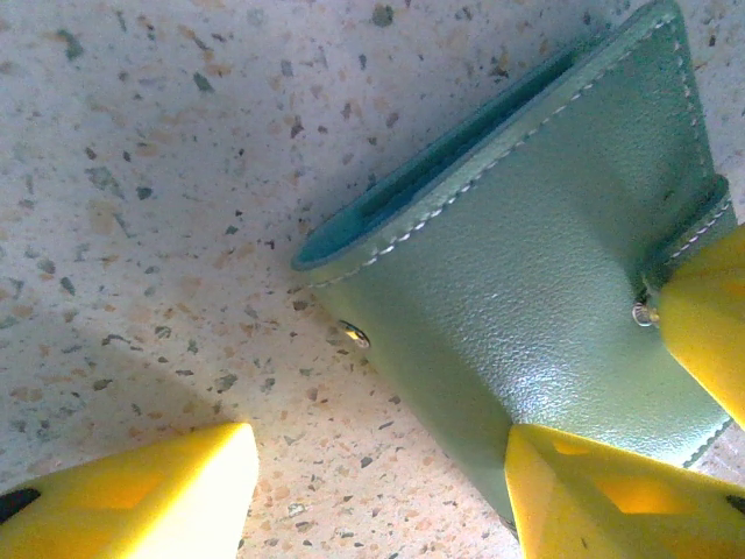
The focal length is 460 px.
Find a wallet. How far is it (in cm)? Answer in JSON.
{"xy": [487, 273], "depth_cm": 7.6}
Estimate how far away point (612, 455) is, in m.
0.073
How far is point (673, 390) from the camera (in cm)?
10.4
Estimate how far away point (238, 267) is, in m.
0.079
